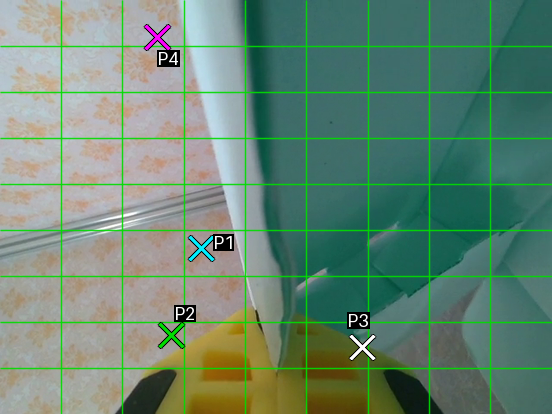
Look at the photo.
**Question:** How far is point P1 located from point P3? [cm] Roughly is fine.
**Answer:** 66

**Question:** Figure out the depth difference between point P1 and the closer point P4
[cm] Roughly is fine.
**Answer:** 32

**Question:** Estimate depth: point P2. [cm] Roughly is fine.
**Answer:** 64

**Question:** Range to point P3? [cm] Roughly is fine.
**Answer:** 7

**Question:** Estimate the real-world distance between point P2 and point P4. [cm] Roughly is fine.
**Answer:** 51

